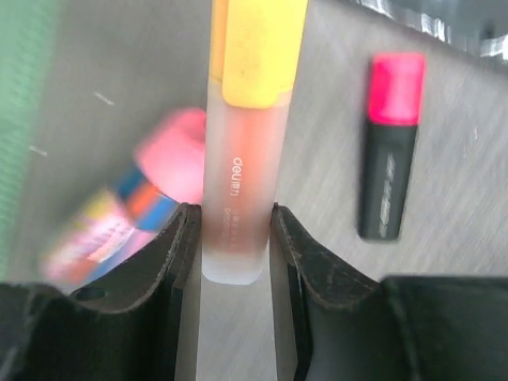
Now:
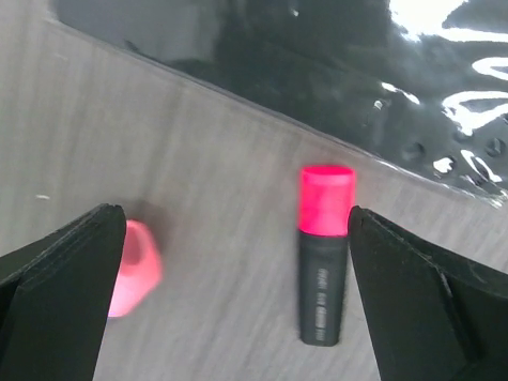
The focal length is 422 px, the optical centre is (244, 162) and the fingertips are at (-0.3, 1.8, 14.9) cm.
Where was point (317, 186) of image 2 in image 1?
[388, 74]
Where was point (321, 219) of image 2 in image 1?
[391, 107]
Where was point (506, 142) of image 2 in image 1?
out of view
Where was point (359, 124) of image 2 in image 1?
[435, 3]
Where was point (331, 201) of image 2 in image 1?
[401, 88]
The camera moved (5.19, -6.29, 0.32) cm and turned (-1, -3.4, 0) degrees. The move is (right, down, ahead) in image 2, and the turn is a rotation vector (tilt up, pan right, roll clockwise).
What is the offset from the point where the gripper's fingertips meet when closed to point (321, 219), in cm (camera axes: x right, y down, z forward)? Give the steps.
In image 1: (391, 107)
Lens distortion: small
With the camera's turn undone = (391, 107) rotated by (1, 3.4, 0) degrees = (420, 98)
Shift in y = 98 - 219 = -121 px
Pixels from centre = 98 - 162 = -64 px
Depth = (focal length * move down - pixels from centre * move ahead) / shift = (422 * (-6.29) - (-64) * 0.32) / (-121) = (-2654.38 - (-20.48)) / (-121) = -2633.9 / (-121) = 21.8 cm
Right of the camera = (x - centre x) * depth / focal length = (321 - 244) * 21.8 / 422 = 4.0 cm
Down from the camera = (y - centre y) * depth / focal length = (219 - 162) * 21.8 / 422 = 2.9 cm
From the fingertips = (right, down, depth) - fingertips = (4.0, 2.9, 21.8) - (-0.3, 1.8, 14.9) = (4.3, 1.1, 6.9) cm
Between the fingers? no
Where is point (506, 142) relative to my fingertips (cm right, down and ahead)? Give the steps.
In image 1: out of view, so can't triangulate
Estimated depth ~ 18.6 cm
Right of the camera ~ 11.7 cm
Down from the camera ~ -0.9 cm
From the fingertips = (right, down, depth) - fingertips = (11.7, -0.9, 18.6) - (-0.3, 1.8, 14.9) = (12.0, -2.7, 3.7) cm
Between the fingers? no
